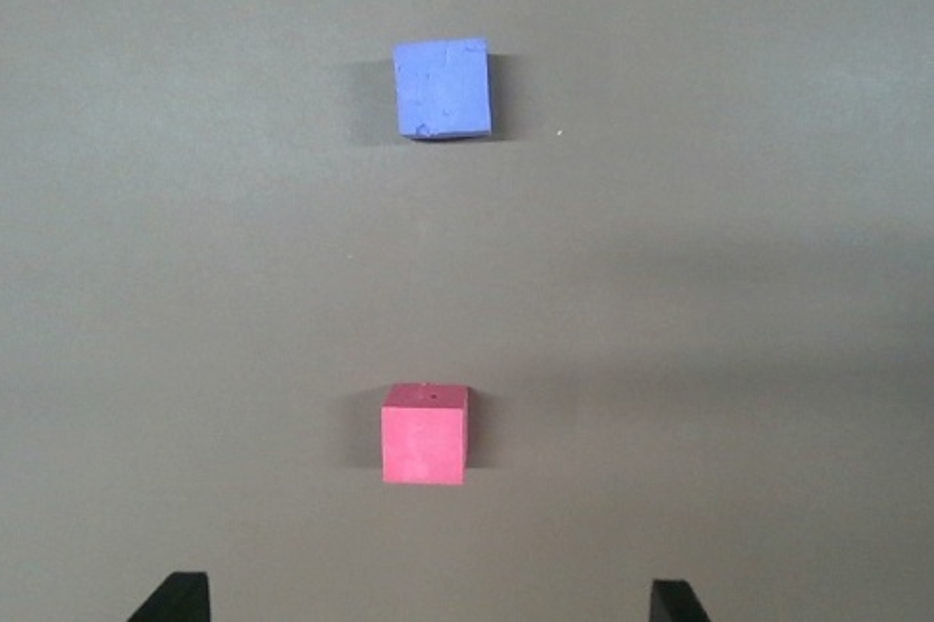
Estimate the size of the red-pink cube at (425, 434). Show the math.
True size ≈ 7.7 cm
Endpoints: (425, 384), (425, 484)
Size in the image = 484 − 384 = 100 px
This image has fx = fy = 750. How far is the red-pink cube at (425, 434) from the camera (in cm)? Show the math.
Distance = focal length × true size ÷ size in the image = 750 × 7.7 ÷ 100 = 57.8 cm
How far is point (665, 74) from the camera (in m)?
0.541
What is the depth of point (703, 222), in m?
0.563
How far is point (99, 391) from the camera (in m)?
0.608
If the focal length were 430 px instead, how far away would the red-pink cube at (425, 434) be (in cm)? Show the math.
Distance = focal length × true size ÷ size in the image = 430 × 7.7 ÷ 100 = 33.1 cm
